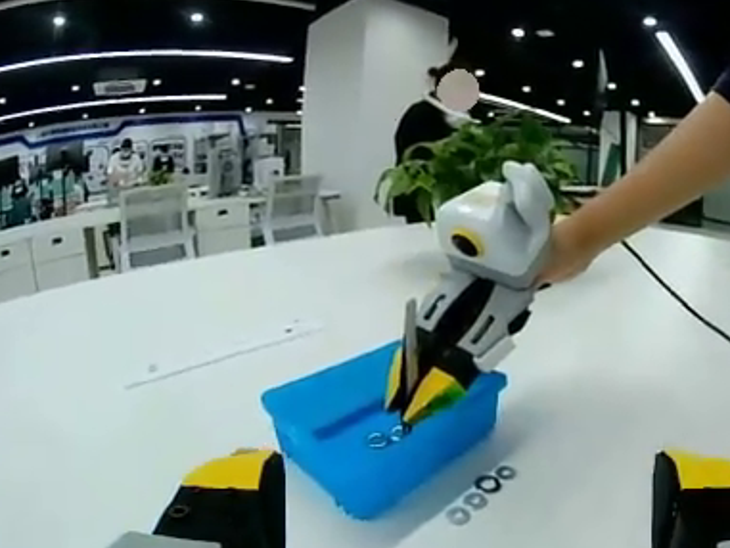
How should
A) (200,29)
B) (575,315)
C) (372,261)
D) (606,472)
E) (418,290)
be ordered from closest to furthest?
(606,472)
(575,315)
(418,290)
(372,261)
(200,29)

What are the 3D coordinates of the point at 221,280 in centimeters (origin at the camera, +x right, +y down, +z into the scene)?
(-30.4, 1.3, 81.2)

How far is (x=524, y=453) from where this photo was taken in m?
0.28

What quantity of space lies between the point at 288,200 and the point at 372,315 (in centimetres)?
252.0

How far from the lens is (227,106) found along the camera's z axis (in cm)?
558.8

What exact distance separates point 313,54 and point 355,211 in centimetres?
177.4

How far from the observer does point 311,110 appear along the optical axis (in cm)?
374.5

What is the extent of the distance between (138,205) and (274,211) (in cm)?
107.2

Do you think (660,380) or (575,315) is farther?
(575,315)

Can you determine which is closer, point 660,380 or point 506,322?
point 506,322

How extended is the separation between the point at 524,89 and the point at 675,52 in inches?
87.74

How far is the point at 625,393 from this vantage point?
1.103ft

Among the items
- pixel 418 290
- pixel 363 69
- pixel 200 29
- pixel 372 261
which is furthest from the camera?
pixel 200 29

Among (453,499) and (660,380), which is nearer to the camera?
(453,499)

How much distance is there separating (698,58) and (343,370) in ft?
17.73

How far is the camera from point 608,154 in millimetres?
1726

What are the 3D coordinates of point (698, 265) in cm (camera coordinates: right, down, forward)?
(88.1, -2.5, 81.4)

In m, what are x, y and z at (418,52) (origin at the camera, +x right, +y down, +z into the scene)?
(0.403, -2.084, 3.398)

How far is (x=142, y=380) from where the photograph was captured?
41.5 centimetres

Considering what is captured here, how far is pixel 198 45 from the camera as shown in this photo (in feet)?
13.45

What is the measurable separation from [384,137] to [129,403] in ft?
10.78

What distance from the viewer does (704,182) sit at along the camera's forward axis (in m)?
0.23

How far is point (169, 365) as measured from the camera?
1.495 feet
